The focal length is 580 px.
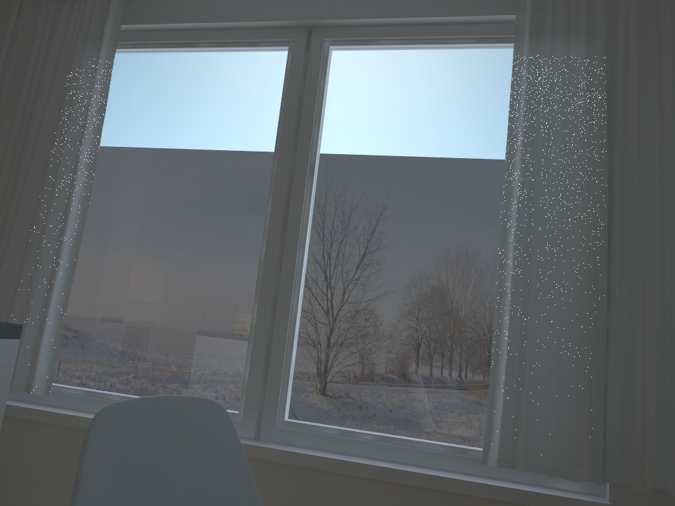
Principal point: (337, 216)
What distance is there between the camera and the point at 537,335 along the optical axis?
7.04ft

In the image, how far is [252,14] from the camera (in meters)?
2.87

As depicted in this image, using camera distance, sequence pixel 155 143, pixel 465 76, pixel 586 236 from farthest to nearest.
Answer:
pixel 155 143 → pixel 465 76 → pixel 586 236

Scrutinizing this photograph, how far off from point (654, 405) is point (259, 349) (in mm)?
1532

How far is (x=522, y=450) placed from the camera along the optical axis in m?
2.06

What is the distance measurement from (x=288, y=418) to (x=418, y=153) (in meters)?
1.29

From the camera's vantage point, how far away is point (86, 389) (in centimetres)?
273

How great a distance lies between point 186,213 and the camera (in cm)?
281

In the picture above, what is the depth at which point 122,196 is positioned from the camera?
9.56ft

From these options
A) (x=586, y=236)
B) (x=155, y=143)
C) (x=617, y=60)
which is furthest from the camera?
(x=155, y=143)

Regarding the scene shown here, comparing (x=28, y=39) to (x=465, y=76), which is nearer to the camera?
(x=465, y=76)

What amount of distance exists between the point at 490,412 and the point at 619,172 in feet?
3.38

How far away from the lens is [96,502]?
0.73m

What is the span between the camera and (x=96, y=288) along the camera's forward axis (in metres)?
2.84

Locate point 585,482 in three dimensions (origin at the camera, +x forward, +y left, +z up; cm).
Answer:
(215, -91, -98)

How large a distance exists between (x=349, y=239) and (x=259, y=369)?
69 cm

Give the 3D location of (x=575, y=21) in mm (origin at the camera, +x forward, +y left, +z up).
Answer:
(2410, -984, 805)

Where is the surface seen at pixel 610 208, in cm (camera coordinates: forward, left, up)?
(224, -105, 3)

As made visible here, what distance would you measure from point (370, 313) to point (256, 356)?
21.0 inches

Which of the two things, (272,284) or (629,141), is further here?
(272,284)

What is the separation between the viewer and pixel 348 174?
2.67 metres

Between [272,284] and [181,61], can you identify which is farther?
[181,61]

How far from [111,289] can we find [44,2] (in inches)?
62.3
